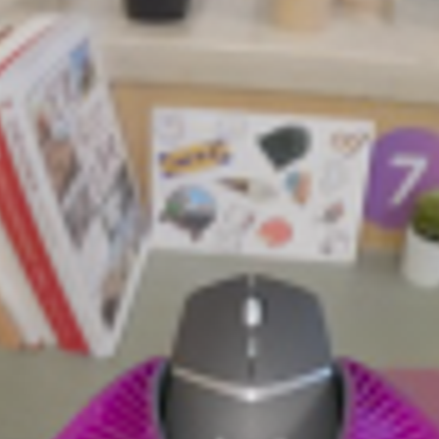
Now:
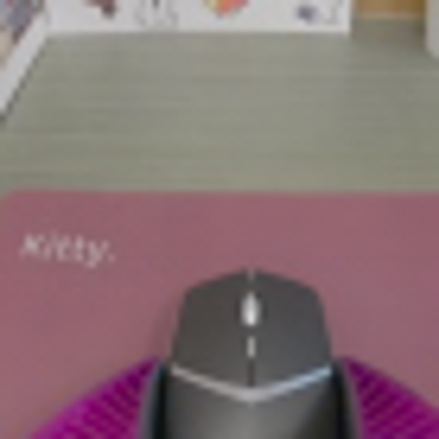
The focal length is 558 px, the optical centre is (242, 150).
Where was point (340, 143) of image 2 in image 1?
[347, 337]
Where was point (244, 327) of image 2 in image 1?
moved
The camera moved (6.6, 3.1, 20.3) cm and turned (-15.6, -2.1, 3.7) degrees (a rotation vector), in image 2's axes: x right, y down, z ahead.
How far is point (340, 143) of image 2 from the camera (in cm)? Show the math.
Match in image 1: (347, 337)
Lens distortion: too large to triangulate
Depth ~ 29.8 cm
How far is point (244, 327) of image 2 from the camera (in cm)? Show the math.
Match in image 1: it moved, so can't triangulate
Depth ~ 16.8 cm
